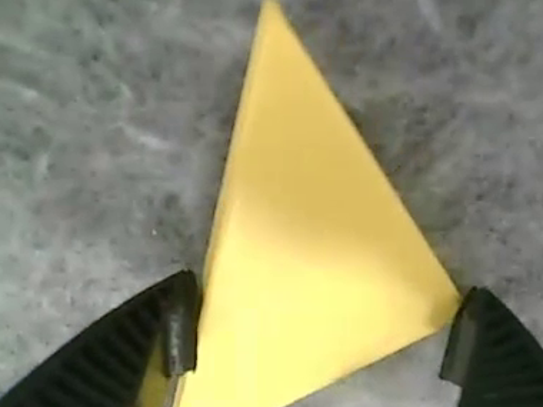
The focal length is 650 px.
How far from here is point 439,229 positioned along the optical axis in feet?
0.388

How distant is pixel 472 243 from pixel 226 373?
0.051 metres

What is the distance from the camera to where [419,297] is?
11.8cm

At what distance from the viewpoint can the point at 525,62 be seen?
0.103 meters

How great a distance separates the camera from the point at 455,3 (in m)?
0.098

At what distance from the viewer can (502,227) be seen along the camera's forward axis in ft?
0.390

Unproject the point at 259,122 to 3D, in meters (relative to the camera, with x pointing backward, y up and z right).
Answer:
(-0.102, 0.013, -0.002)

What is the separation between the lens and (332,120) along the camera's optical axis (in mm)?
104

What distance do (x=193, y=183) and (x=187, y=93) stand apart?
17mm

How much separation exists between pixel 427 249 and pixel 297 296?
24 mm

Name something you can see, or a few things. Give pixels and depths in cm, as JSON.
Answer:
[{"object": "yellow triangle", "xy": [309, 264], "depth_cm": 11.2}]

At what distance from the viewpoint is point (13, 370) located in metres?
0.136

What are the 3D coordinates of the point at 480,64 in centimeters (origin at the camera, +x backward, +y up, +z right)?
(-10.3, 2.2, 3.3)

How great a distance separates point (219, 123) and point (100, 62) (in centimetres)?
2.2

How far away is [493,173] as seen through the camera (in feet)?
0.372
